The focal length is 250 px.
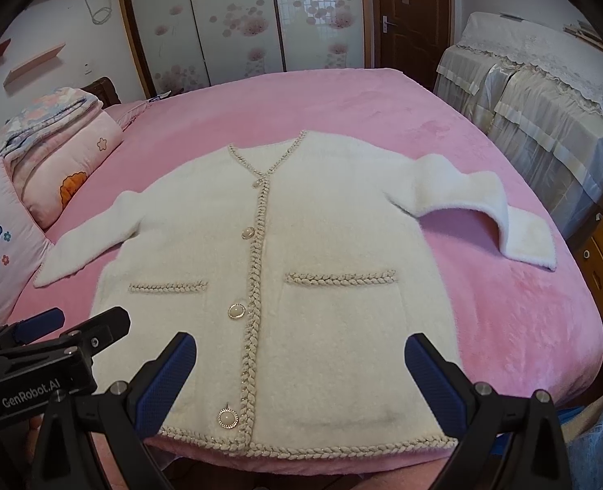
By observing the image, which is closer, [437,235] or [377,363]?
[377,363]

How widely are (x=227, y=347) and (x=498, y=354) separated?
33.9cm

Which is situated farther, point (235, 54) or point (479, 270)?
point (235, 54)

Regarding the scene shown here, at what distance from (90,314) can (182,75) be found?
2373 millimetres

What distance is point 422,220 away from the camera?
0.372 m

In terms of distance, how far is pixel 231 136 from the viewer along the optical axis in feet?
2.183

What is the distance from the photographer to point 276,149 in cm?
54.5

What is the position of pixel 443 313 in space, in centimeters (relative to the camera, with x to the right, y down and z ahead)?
(17.5, 8.1, 26.5)

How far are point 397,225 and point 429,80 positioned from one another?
9.623 ft

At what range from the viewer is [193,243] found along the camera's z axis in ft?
1.250

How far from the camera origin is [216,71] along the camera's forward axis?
1.770 m

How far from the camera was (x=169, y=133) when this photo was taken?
2.641 feet

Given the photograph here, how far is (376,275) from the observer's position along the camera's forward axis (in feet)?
1.012

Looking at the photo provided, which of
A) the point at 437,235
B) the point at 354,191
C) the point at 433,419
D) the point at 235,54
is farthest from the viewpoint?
the point at 235,54

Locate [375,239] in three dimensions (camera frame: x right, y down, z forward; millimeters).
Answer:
(107, -9, 351)

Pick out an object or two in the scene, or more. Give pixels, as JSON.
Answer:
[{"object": "wooden door", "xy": [410, 21]}]

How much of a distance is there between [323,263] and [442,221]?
0.707 ft

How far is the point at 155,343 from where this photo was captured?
0.269 metres
